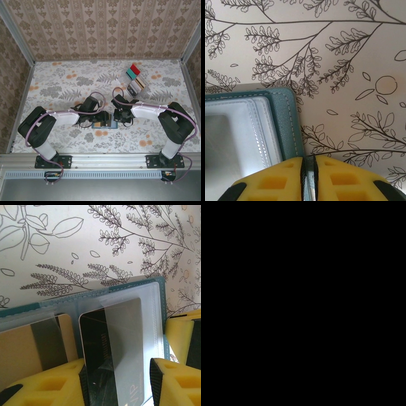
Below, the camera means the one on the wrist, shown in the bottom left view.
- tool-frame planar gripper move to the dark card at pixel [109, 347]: 0.7 centimeters to the left, then 0.9 centimeters up
